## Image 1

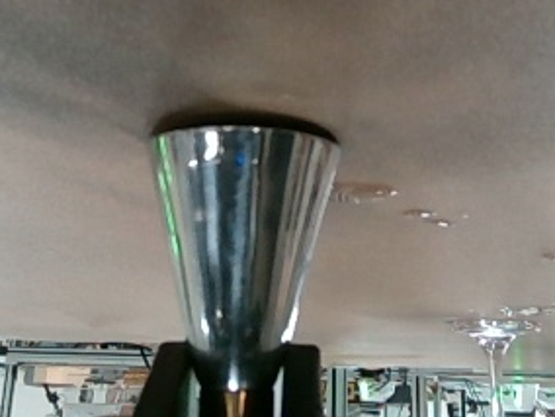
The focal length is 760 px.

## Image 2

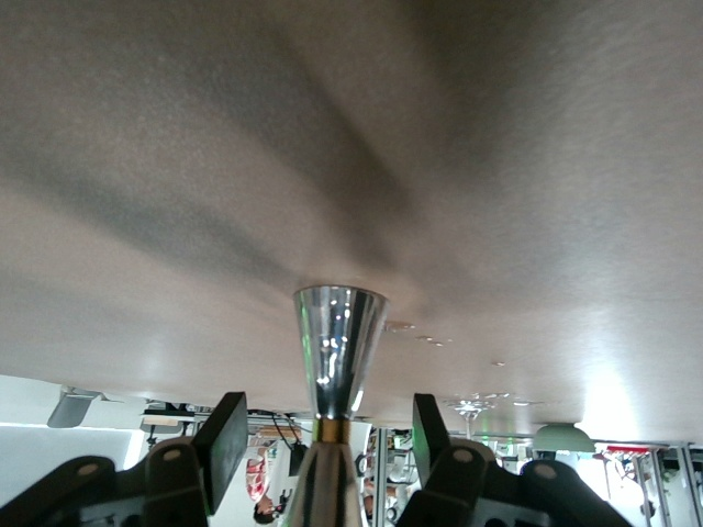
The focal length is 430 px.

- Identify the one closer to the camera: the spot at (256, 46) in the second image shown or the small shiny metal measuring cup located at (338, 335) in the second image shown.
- Weighing the spot at (256, 46) in the second image shown against the small shiny metal measuring cup located at (338, 335) in the second image shown for camera distance, the nearer is the spot at (256, 46) in the second image shown.
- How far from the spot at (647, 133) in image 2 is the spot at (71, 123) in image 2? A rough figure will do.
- The distance separating the spot at (71, 123) in image 2 and the spot at (647, 133) in image 2 is roughly 4 in.
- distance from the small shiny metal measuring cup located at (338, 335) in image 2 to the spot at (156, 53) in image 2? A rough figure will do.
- The actual distance between the small shiny metal measuring cup located at (338, 335) in image 2 and the spot at (156, 53) in image 2 is close to 5 in.
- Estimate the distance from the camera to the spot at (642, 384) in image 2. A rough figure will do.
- The spot at (642, 384) in image 2 sits 14 in from the camera.
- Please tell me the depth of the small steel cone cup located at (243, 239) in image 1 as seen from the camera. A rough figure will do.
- The small steel cone cup located at (243, 239) in image 1 appears at a camera distance of 6 in.
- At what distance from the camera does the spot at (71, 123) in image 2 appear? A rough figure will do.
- The z-distance from the camera to the spot at (71, 123) in image 2 is 3 in.
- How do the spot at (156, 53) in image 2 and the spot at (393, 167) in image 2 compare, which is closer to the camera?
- Of the spot at (156, 53) in image 2 and the spot at (393, 167) in image 2, the shallower in depth is the spot at (156, 53) in image 2.
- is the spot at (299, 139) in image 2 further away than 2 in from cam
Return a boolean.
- true
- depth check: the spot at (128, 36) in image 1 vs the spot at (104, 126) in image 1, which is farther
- Of the two, the spot at (128, 36) in image 1 and the spot at (104, 126) in image 1, the farther is the spot at (104, 126) in image 1.
